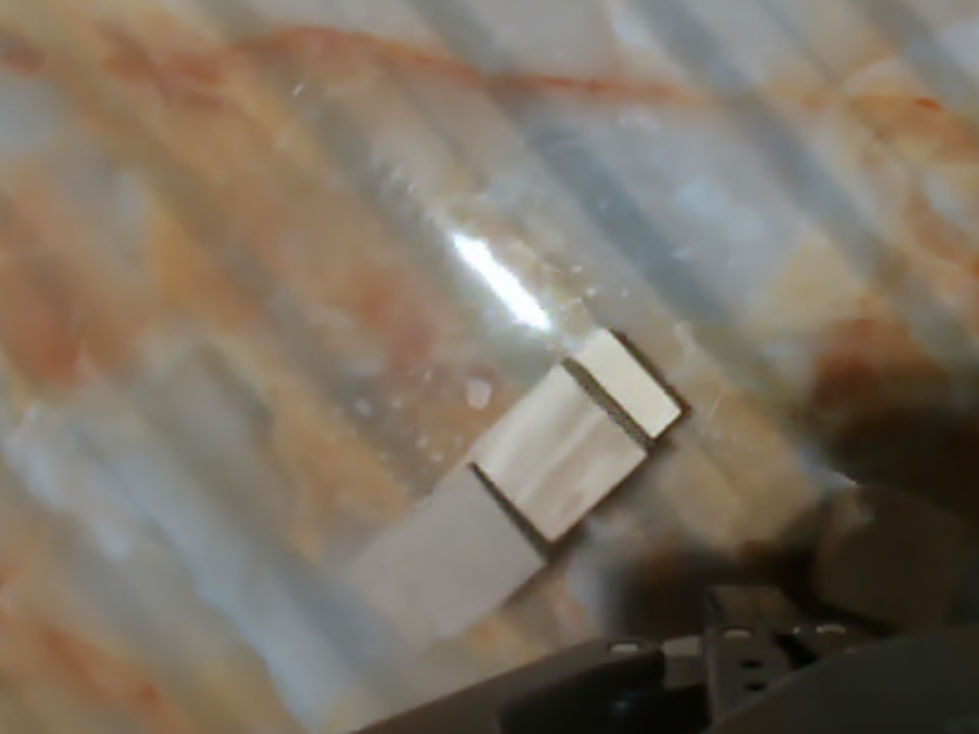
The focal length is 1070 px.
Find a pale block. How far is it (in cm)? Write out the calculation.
Position in the image: (446, 563)
Opposite edges: (406, 521), (487, 611)
Size in pixels = sqrt((487 - 406)^2 + (611 - 521)^2) = 121 px
True size: about 2.7 cm
Depth = focal length * true size / size in pixels = 1070 * 2.7 / 121 = 23.9 cm
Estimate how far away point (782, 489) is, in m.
0.29
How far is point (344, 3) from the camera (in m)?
0.30
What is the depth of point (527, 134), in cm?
29.7
